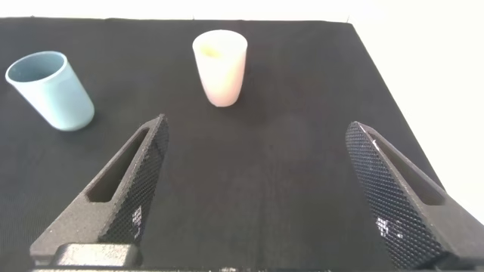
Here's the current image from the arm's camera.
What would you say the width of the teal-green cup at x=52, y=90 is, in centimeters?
7.4 cm

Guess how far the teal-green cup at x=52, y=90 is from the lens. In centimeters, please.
32.4 cm

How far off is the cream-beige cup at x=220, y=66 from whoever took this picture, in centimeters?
34.6 cm

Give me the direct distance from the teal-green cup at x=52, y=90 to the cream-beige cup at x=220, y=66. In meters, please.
0.226 m

